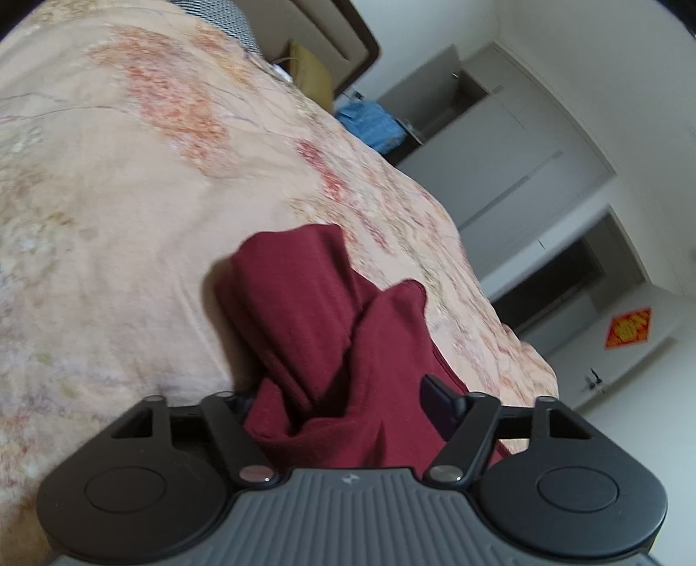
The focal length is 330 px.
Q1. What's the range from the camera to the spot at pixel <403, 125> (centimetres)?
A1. Roughly 286.2 cm.

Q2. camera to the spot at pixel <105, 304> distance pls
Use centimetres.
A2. Somewhere near 9.7 cm.

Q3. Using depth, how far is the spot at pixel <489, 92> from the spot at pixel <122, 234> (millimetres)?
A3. Estimated: 3404 mm.

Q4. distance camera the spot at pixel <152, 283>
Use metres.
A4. Around 0.118 m.

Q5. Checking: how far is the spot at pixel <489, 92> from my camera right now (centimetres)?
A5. 247.1 cm or so.

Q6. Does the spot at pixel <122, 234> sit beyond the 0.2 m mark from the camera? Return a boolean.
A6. False

